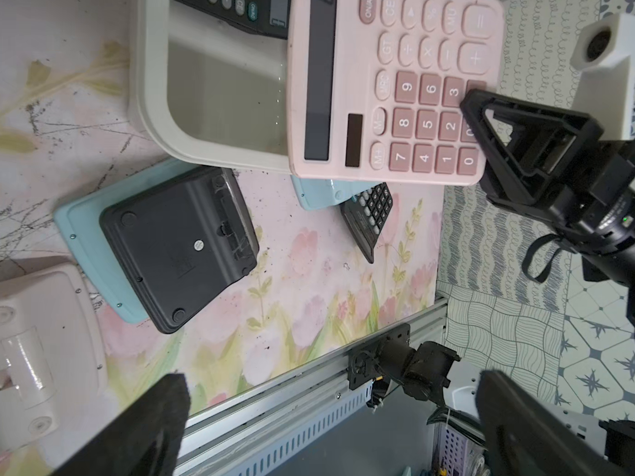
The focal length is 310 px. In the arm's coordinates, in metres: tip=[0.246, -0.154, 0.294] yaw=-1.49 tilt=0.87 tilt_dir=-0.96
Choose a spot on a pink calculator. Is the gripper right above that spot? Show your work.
Pink calculator: at (389, 77)
Spot straight below the gripper: (134, 267)
Gap right in the picture ≈ 0.111 m
Gap up in the picture ≈ 0.127 m
Picture right, in the arm's axes = (cos(yaw), sin(yaw)) = (cos(-1.49), sin(-1.49)) = (0.081, -0.997)
Picture up, in the arm's axes = (-sin(yaw), cos(yaw)) = (0.997, 0.081)
Move = gap right × picture right + gap up × picture up = 0.111 × (0.081, -0.997) + 0.127 × (0.997, 0.081) = (0.136, -0.100) m
Target = tip + move = (0.246, -0.154) + (0.136, -0.100) = (0.382, -0.254) m
Length of the move = √(0.136² + (-0.100)²) = 0.169 m
Lined up (within 0.02 m)? 0.169 ≥ 0.02, so no
